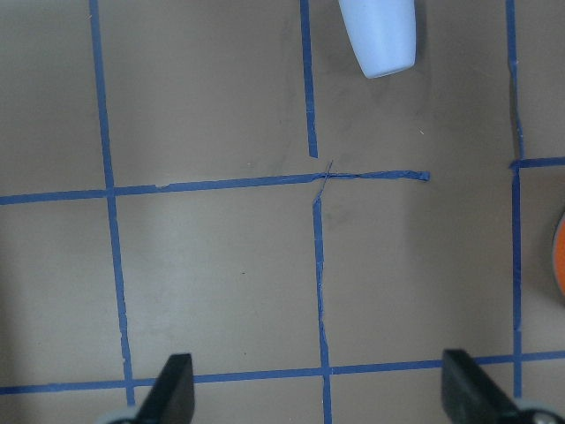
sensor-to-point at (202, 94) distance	48.1 cm
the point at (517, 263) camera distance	49.8 cm
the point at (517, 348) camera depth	50.7 cm
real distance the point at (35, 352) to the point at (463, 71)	62.1 cm
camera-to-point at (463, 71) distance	48.0 cm
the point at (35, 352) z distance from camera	50.9 cm
